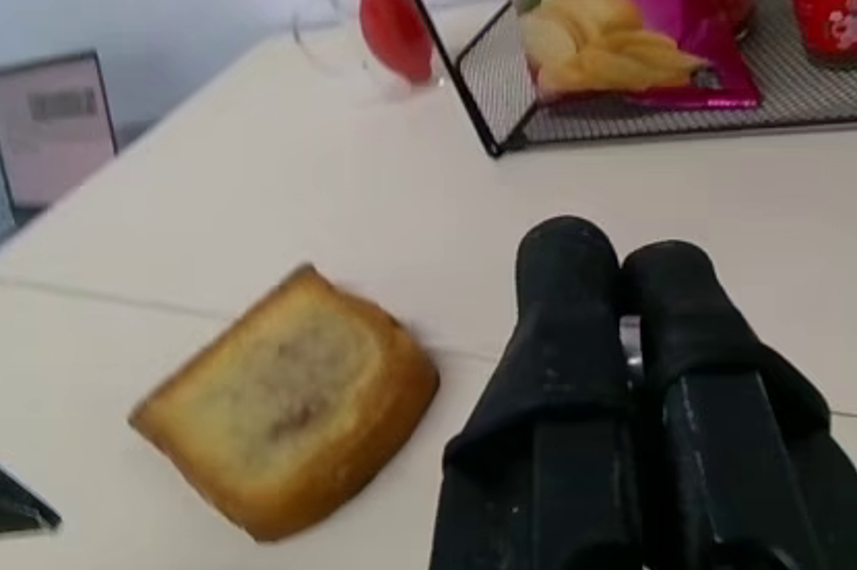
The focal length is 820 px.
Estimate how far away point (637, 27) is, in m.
0.401
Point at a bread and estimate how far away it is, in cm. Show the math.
Pixel: (306, 395)
Edge pixels: (202, 494), (383, 313)
Span in the image = √((383 - 202)² + (494 - 313)²) = 256 px
True span ≈ 10.3 cm
Depth = focal length × true span / span in the image = 820 × 10.3 / 256 = 33.0 cm
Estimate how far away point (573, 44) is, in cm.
42.4
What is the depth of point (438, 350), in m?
0.365
